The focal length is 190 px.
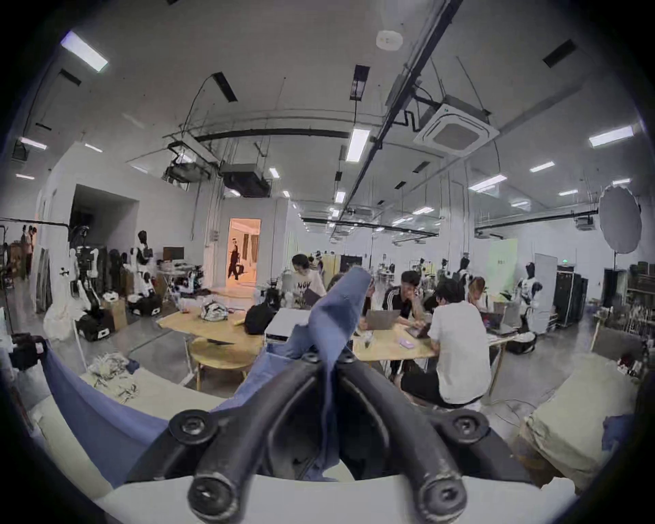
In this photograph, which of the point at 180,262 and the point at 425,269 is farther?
the point at 425,269

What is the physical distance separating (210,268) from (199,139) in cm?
393.2

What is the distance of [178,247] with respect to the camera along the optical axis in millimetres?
4419

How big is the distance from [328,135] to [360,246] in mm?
5539

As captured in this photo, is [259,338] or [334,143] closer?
[259,338]

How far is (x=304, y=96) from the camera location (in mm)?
3580

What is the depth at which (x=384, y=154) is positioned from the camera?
20.240 ft

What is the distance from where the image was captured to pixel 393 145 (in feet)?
18.270

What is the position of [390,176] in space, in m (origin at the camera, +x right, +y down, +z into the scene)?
(2.784, -3.784, 7.759)

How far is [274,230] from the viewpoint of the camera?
237.89 inches

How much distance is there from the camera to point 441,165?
579.7 cm

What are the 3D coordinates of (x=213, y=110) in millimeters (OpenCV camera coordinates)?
(-3271, -4343, 3767)

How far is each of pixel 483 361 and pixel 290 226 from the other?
6570mm

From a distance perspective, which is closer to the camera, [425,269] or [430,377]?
[430,377]

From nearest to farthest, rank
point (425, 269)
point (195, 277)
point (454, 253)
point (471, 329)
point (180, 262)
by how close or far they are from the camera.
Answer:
point (471, 329) → point (195, 277) → point (180, 262) → point (454, 253) → point (425, 269)

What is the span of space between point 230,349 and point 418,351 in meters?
1.629

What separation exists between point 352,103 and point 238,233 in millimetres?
5241

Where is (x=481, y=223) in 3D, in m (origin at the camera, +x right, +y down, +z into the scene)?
(5.992, -1.510, 5.879)

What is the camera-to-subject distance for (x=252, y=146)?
593.9cm

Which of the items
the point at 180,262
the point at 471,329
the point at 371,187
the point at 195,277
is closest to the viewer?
the point at 471,329

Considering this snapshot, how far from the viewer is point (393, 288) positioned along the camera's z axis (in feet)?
7.031

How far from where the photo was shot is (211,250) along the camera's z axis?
553.1cm

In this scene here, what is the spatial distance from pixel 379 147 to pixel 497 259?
4068mm
